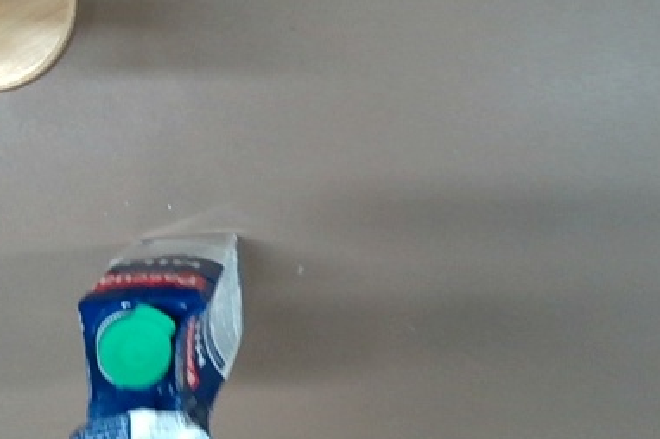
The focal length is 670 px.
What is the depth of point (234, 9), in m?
0.457
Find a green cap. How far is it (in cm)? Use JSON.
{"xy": [137, 343], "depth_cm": 28.7}
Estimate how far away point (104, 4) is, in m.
0.456
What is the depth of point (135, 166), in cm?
47.2
